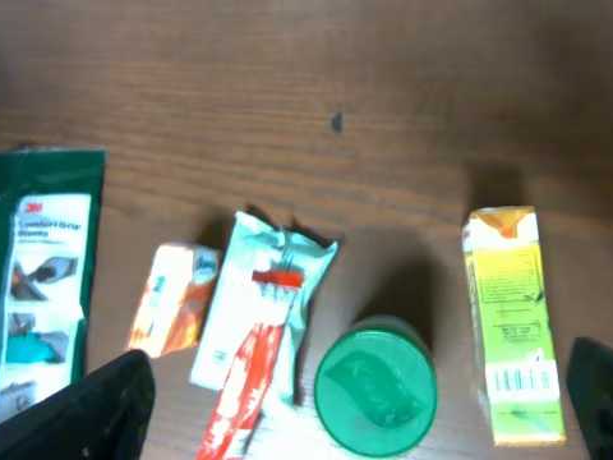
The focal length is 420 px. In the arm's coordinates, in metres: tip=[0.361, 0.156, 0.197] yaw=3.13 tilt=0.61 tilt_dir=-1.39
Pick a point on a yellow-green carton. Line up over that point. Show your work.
Yellow-green carton: at (507, 318)
Going straight down, the gripper lands at: (383, 333)
Gap right in the picture ≈ 0.069 m
Gap up in the picture ≈ 0.007 m
Picture right, in the arm's axes = (cos(yaw), sin(yaw)) = (cos(3.13), sin(3.13)) = (-1.000, 0.012)
Picture up, in the arm's axes = (-sin(yaw), cos(yaw)) = (-0.012, -1.000)
Move = gap right * picture right + gap up * picture up = 0.069 * (-1.000, 0.012) + 0.007 * (-0.012, -1.000) = (-0.069, -0.006) m
Goal = tip + move = (0.361, 0.156) + (-0.069, -0.006) = (0.292, 0.150) m
Length of the move = sqrt((-0.069)^2 + (-0.006)^2) = 0.069 m
Lined up before the move (within 0.02 m)? 0.069 >= 0.02, so no
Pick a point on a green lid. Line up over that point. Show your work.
Green lid: at (376, 391)
Going straight down, the gripper lands at: (383, 333)
Gap right in the picture ≈ -0.005 m
Gap up in the picture ≈ -0.029 m
Picture right, in the arm's axes = (cos(yaw), sin(yaw)) = (cos(3.13), sin(3.13)) = (-1.000, 0.012)
Picture up, in the arm's axes = (-sin(yaw), cos(yaw)) = (-0.012, -1.000)
Move = gap right * picture right + gap up * picture up = -0.005 * (-1.000, 0.012) + (-0.029) * (-0.012, -1.000) = (0.005, 0.029) m
Goal = tip + move = (0.361, 0.156) + (0.005, 0.029) = (0.366, 0.185) m
Length of the move = sqrt(0.005^2 + 0.029^2) = 0.029 m
Lined up before the move (within 0.02 m)? 0.029 >= 0.02, so no
